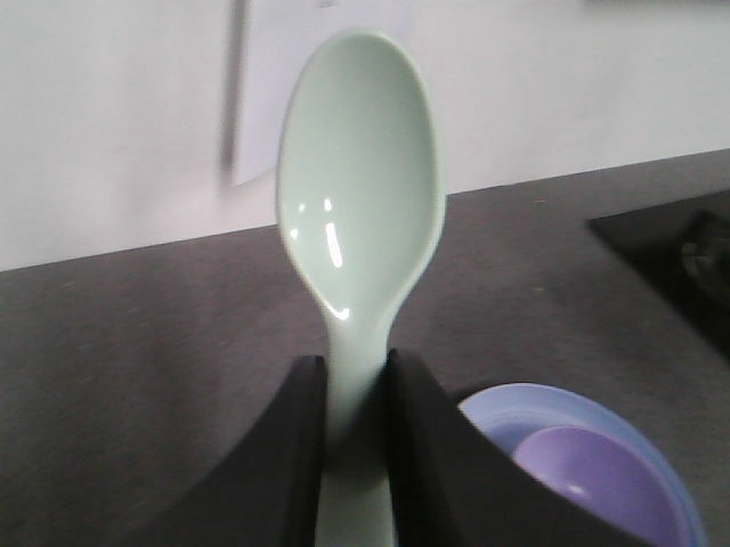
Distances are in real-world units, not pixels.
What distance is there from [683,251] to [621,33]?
11.29 inches

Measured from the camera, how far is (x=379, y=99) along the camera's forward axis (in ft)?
0.44

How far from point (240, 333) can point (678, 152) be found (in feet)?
2.57

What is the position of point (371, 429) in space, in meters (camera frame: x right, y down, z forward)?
(0.003, 0.035, 0.110)

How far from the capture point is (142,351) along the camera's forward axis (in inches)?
19.56

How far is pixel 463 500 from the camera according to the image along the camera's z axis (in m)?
0.07

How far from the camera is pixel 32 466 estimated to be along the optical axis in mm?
411

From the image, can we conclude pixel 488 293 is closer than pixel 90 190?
No

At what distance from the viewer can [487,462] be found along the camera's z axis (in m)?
0.08

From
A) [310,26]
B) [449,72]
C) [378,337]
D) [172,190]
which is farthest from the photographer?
[449,72]

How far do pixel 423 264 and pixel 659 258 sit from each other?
2.271ft

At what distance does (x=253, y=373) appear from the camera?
19.63 inches

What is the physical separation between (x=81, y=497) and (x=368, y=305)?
38.3 centimetres

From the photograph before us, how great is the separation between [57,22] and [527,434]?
1.656ft

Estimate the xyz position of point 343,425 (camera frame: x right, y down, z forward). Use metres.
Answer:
(-0.002, 0.034, 0.109)

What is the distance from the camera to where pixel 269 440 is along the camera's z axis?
8.2 cm

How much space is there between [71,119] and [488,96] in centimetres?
44.6

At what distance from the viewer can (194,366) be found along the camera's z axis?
49.4 centimetres

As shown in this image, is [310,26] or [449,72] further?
[449,72]

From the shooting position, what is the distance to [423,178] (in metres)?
0.13

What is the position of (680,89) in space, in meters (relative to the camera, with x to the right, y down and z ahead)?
(0.467, -0.230, 0.808)

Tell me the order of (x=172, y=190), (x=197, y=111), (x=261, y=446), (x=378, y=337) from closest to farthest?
(x=261, y=446) < (x=378, y=337) < (x=197, y=111) < (x=172, y=190)
